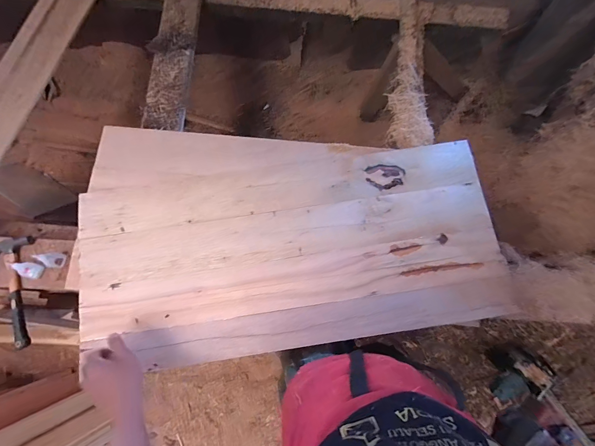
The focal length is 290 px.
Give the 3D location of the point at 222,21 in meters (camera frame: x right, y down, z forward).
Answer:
(-0.338, -0.904, 1.278)

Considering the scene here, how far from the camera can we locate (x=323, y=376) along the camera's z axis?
1.649ft

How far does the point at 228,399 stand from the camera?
4.468 feet

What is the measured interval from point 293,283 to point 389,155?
37.9 centimetres

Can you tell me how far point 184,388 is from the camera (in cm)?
136.9

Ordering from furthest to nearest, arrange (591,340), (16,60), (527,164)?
(591,340) > (527,164) > (16,60)

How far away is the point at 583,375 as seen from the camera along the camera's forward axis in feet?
4.790

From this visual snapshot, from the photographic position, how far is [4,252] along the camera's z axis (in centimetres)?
75.1

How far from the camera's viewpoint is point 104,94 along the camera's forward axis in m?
1.589

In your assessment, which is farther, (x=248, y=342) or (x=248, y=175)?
(x=248, y=175)

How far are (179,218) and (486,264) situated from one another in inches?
27.38

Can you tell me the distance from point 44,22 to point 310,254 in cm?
111.2

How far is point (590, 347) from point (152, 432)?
2123 millimetres

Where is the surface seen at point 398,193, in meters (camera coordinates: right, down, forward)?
(0.237, -0.070, 0.668)

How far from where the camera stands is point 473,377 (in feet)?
4.532

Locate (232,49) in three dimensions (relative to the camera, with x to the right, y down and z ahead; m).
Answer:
(-0.314, -0.841, 1.384)

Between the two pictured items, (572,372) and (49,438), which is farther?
(572,372)

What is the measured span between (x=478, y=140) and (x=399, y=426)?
1268 mm

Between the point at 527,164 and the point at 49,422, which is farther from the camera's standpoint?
the point at 49,422

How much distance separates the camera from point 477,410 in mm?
1375

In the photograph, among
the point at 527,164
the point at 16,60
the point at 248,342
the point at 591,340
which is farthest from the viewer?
the point at 591,340

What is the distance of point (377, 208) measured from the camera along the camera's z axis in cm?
65.7

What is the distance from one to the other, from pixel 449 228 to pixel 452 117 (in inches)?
36.03
